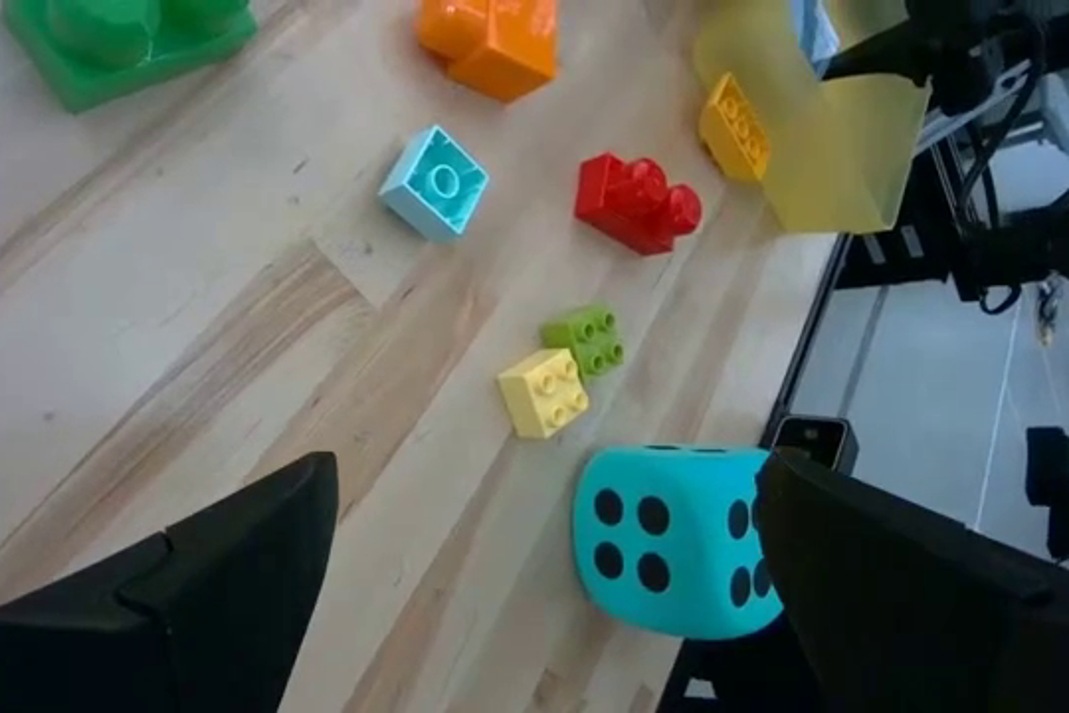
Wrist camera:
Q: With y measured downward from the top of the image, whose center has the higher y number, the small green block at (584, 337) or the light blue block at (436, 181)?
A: The small green block
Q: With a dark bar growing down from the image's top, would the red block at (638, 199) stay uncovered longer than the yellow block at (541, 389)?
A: No
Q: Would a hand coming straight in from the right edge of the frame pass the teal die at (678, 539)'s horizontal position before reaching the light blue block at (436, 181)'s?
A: Yes
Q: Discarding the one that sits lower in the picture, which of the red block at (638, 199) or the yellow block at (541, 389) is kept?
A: The red block
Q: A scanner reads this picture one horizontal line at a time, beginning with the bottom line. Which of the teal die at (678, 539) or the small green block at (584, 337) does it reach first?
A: The teal die
